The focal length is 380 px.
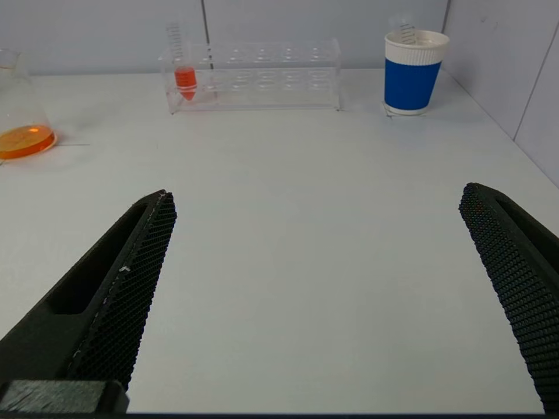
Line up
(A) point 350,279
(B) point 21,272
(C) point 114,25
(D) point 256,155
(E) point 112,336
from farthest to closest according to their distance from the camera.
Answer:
1. (C) point 114,25
2. (D) point 256,155
3. (B) point 21,272
4. (A) point 350,279
5. (E) point 112,336

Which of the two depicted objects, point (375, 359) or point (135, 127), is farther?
point (135, 127)

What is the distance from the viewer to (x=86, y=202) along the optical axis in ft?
1.230

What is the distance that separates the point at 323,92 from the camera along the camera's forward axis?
54.5 cm

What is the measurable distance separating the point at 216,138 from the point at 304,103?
141mm

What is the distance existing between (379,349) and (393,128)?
0.318 meters

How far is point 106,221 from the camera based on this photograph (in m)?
0.350

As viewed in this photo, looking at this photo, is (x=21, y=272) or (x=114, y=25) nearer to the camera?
(x=21, y=272)

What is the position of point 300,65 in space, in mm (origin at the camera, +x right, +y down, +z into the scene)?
(38, -255, 672)

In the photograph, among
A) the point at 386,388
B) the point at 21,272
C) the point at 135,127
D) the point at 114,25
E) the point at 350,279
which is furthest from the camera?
the point at 114,25

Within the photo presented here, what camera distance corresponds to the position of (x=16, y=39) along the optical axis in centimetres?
65.9

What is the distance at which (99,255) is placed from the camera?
9.4 centimetres

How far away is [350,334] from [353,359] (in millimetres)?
19

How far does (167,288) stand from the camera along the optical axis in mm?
283

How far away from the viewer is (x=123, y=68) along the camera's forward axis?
0.688 metres

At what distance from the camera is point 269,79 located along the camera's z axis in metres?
0.562

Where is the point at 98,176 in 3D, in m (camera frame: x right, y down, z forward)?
(-0.195, -0.035, 0.413)

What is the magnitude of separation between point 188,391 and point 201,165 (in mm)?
256

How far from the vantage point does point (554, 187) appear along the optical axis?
367 mm

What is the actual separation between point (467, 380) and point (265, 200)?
22.3 cm

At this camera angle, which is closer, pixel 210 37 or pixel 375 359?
pixel 375 359

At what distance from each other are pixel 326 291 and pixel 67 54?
65.8cm

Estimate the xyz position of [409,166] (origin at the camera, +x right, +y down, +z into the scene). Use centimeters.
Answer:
(13.9, -4.6, 40.4)
